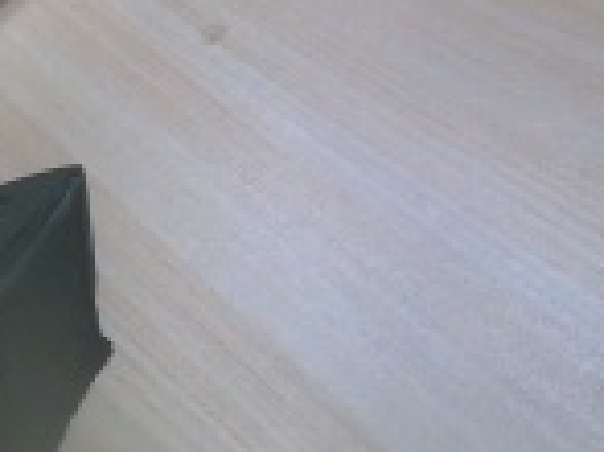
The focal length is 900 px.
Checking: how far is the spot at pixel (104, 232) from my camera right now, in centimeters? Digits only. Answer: 18.7
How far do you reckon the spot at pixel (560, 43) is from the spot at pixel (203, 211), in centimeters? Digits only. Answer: 7.7
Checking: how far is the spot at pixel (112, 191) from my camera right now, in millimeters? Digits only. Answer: 192
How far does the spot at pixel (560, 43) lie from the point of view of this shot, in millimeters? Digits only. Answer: 167
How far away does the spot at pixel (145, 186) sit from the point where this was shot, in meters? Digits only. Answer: 0.189
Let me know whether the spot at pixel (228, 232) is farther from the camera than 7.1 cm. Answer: Yes.
